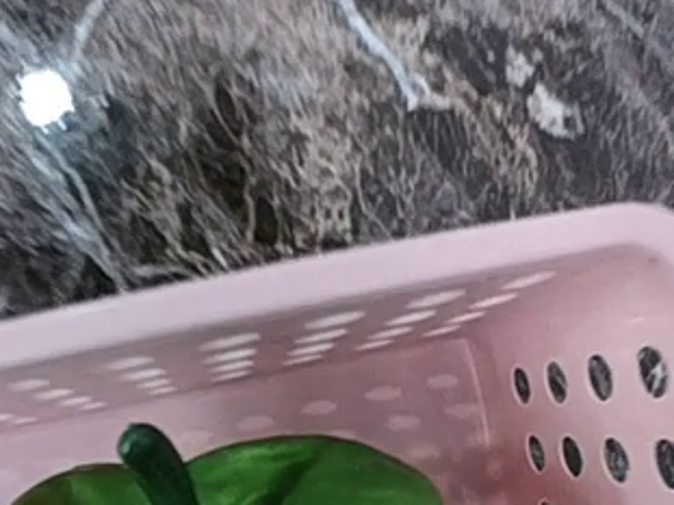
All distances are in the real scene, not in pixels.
Input: What distance is there between point (525, 282) and point (512, 135)? A rough figure will do.
Output: 9 cm.
Input: Say the depth of point (48, 176). A rough figure will do.
Output: 17 cm.
Input: Point (525, 282) is how far from the camera? A rough figure will do.
Output: 11 cm.
Input: What's the distance between point (217, 235) and point (48, 176)? A rough figure will do.
Output: 4 cm.
